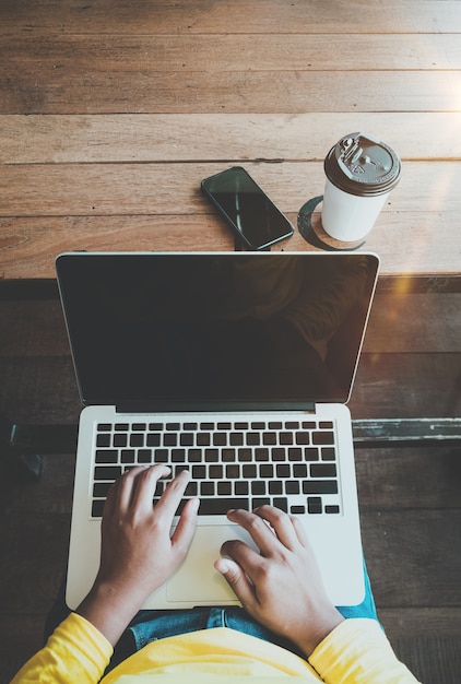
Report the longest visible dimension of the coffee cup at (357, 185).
around 11.5 cm
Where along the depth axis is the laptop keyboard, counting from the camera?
around 108.2 cm
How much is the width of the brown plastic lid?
around 8.0 cm
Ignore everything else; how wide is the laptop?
around 32.6 cm
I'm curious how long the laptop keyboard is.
around 27.8 cm
